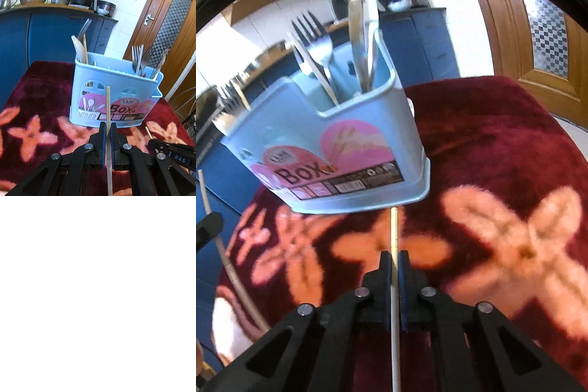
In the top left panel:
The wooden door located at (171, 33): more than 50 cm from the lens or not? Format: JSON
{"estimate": true}
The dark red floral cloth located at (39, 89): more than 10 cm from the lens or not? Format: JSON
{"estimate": true}
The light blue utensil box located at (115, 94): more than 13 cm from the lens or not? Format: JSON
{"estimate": true}
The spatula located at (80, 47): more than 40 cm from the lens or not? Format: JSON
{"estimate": false}
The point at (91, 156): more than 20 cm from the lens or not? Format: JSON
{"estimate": false}
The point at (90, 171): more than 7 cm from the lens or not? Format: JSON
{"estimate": true}
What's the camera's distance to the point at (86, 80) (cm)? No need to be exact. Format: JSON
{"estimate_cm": 16}
